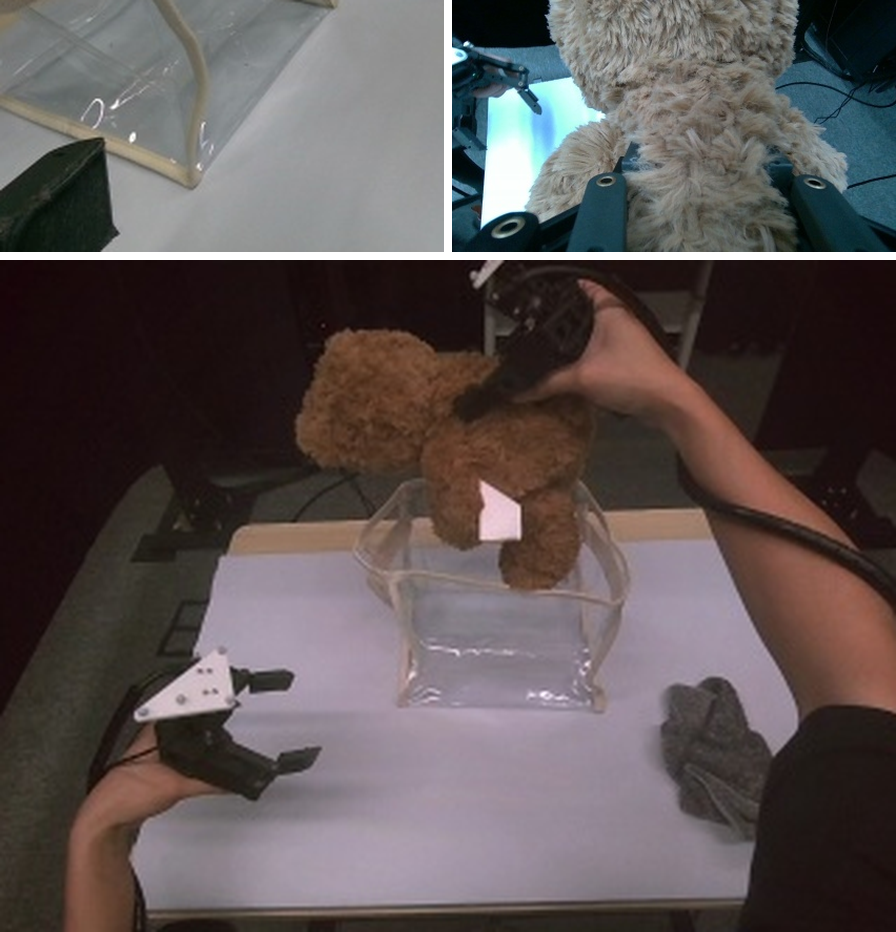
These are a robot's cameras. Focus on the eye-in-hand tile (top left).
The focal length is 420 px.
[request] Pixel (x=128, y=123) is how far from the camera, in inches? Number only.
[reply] 12.9
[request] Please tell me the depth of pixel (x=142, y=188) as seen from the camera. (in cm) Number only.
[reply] 28.4
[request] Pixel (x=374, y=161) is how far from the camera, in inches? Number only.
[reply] 10.9
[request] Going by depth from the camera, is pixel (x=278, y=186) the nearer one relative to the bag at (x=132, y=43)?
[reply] yes
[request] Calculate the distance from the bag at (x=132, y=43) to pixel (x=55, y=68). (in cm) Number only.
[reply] 7.2
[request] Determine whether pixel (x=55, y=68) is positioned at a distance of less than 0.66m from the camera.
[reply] yes
